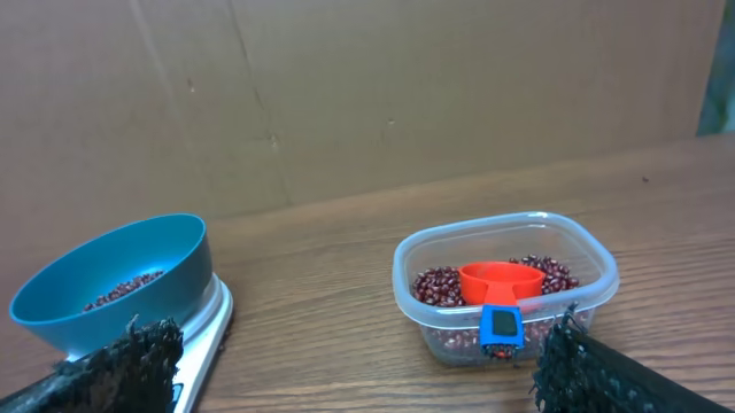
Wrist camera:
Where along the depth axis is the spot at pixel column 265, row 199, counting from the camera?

Somewhere near 64.7 cm.

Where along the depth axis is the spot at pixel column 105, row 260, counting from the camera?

Somewhere near 41.0 cm.

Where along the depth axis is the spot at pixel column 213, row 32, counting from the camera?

Somewhere near 53.3 cm.

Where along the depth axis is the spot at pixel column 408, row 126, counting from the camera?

Somewhere near 58.6 cm.

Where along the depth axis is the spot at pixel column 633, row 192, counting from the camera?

Somewhere near 47.4 cm.

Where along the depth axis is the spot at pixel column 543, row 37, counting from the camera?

Somewhere near 52.5 cm.

